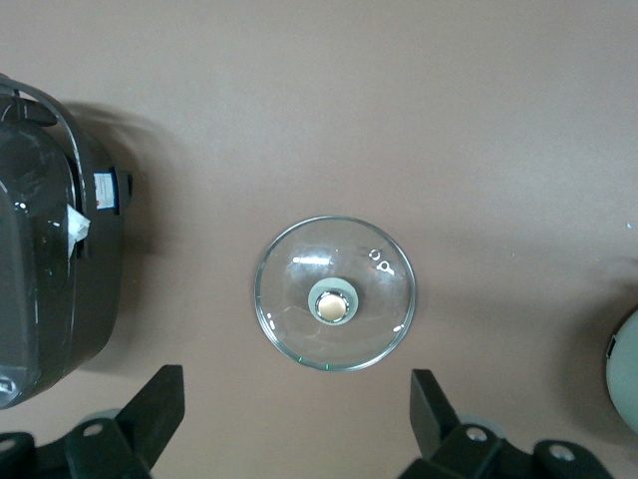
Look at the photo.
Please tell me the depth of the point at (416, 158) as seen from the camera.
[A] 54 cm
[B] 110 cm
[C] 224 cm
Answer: [A] 54 cm
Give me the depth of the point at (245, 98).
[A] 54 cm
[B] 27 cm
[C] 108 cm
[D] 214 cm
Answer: [A] 54 cm
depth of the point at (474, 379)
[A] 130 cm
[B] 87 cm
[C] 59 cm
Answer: [C] 59 cm
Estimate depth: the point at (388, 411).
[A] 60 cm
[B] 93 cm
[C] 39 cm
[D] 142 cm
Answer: [A] 60 cm
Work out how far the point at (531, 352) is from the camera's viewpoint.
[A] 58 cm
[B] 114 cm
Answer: [A] 58 cm
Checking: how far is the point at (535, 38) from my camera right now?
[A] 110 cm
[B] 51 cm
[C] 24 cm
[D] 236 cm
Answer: [B] 51 cm
